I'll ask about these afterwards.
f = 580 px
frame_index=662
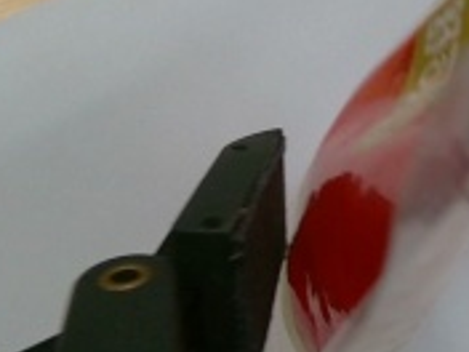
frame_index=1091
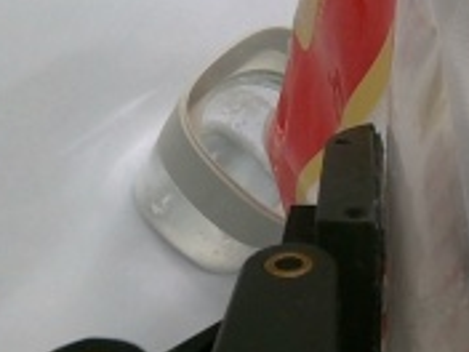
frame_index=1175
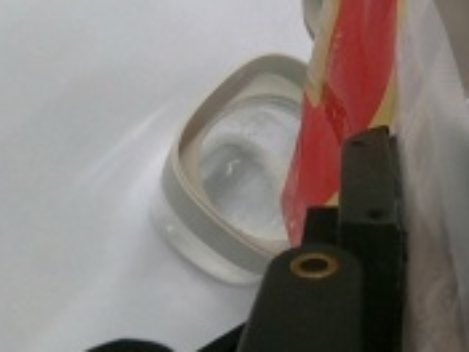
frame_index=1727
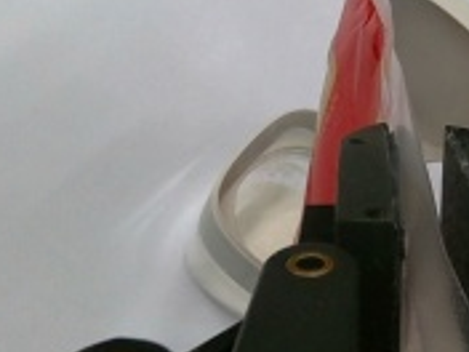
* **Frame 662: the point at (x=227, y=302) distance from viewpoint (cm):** 7.8
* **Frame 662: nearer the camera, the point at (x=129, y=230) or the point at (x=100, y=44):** point at (x=129, y=230)
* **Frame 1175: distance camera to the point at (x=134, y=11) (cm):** 33.3
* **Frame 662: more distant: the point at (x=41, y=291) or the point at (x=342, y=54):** point at (x=342, y=54)
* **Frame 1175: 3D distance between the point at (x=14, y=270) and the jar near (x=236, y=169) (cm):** 11.4
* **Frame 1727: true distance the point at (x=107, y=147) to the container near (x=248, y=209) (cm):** 8.4
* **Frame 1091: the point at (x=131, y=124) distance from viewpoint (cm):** 31.1
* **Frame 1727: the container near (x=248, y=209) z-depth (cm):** 33.6
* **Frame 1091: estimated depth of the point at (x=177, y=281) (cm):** 29.3
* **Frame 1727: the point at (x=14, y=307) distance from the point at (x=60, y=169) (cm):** 7.2
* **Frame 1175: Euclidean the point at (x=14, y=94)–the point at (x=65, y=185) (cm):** 5.2
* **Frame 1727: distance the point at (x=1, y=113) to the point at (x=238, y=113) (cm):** 12.5
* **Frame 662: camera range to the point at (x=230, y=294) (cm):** 7.8
